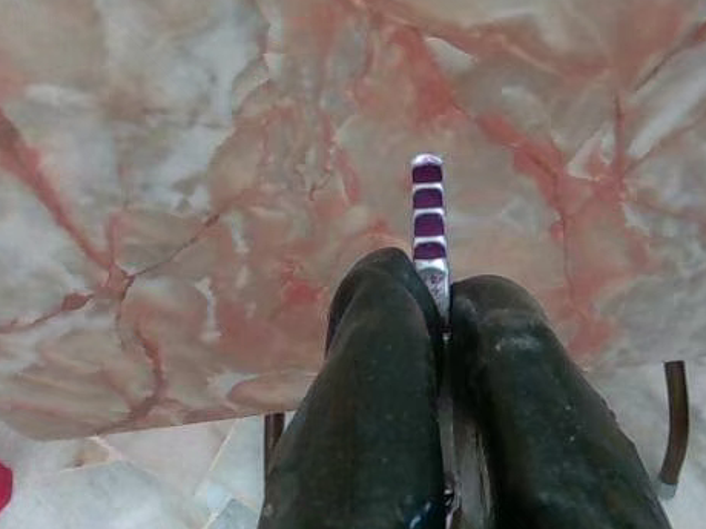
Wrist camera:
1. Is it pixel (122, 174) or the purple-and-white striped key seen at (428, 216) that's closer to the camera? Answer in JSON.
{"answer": "purple-and-white striped key seen at (428, 216)"}
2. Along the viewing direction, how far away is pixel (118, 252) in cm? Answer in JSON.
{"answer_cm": 39.5}
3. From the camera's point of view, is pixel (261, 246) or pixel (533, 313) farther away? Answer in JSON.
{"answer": "pixel (261, 246)"}
